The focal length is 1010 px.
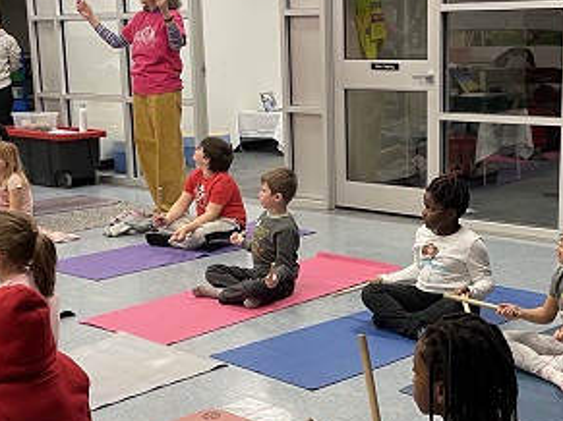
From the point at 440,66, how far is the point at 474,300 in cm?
296

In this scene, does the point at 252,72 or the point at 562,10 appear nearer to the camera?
the point at 562,10

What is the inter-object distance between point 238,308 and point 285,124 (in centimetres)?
315

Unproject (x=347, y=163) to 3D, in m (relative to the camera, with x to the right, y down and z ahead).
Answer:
(0.51, -0.36, 7.70)

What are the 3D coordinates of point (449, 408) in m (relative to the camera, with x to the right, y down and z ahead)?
(0.32, 0.38, 1.92)

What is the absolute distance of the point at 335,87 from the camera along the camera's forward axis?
7591 mm

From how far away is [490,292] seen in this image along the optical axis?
475 centimetres

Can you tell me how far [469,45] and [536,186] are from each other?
3.44 feet

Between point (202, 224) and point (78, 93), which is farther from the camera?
point (78, 93)

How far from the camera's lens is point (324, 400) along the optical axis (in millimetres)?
3747

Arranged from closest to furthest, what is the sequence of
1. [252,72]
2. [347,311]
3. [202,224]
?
[347,311] → [202,224] → [252,72]

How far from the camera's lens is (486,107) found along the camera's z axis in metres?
6.72

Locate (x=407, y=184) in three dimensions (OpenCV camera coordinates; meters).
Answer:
(0.93, -0.19, 7.39)

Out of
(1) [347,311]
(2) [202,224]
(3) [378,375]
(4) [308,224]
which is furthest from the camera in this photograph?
(4) [308,224]

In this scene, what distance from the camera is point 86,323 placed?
4.89 metres

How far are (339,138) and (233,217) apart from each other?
5.63 feet

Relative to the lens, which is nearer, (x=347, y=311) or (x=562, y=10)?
(x=347, y=311)

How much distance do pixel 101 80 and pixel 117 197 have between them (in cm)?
144

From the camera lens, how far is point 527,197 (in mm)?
6709

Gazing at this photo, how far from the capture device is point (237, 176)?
31.7 feet

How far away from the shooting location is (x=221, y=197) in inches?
243

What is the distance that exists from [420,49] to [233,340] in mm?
3248

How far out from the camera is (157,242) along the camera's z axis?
6549 mm
